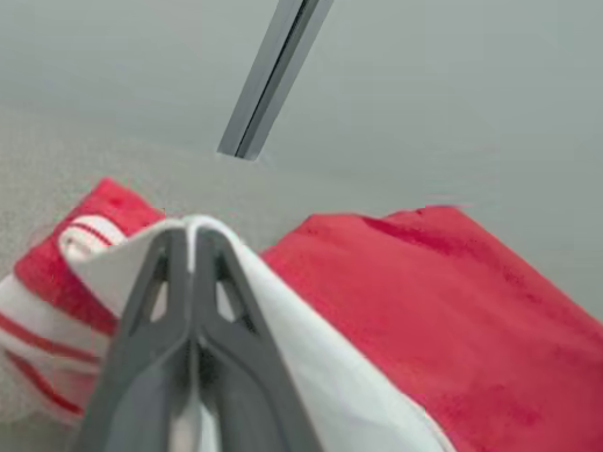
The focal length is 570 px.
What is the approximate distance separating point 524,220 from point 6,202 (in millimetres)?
931

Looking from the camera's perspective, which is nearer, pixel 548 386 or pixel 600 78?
pixel 548 386

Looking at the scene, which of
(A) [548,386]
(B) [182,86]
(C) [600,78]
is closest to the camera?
(A) [548,386]

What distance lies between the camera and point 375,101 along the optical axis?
81.3 centimetres

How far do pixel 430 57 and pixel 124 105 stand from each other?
1.360 ft

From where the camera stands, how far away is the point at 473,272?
14.81 inches

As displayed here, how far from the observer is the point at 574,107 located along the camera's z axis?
0.928 meters

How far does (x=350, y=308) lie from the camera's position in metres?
0.297

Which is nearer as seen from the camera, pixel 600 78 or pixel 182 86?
pixel 182 86

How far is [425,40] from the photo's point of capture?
0.780 metres

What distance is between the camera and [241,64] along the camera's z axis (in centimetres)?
70.5

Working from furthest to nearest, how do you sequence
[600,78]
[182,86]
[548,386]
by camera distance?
[600,78]
[182,86]
[548,386]

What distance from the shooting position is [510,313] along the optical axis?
36.4 centimetres

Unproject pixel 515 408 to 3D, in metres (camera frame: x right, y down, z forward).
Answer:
(0.103, 0.090, 0.302)

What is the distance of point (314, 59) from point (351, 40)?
5.3cm

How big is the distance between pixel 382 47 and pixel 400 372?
1.907 ft

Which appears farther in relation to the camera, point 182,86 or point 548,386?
point 182,86

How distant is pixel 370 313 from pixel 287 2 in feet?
1.637

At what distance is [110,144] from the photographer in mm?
385

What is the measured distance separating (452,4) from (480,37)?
2.75 inches

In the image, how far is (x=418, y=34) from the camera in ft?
2.535

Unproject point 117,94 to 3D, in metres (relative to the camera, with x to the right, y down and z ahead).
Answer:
(-0.223, -0.160, 0.666)

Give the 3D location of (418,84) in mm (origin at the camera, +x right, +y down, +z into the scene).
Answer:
(159, -196, 818)
